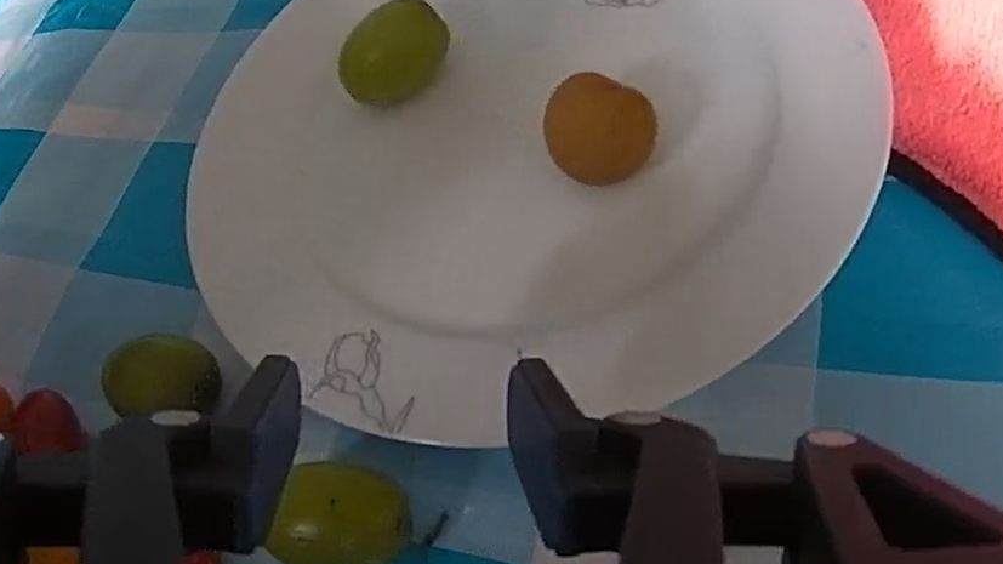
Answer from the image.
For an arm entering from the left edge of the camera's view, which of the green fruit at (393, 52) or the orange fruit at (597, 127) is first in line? The green fruit.
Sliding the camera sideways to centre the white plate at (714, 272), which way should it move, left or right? Right.
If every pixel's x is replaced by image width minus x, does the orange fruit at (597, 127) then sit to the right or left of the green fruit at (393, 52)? Left.
